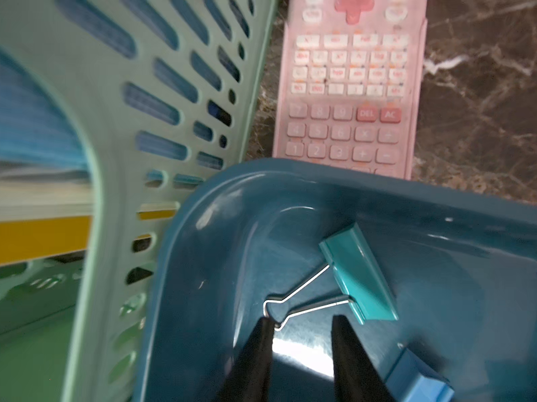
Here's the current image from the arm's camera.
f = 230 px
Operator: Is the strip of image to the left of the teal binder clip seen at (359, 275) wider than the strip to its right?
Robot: yes
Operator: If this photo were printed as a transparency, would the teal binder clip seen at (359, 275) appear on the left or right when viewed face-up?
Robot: right
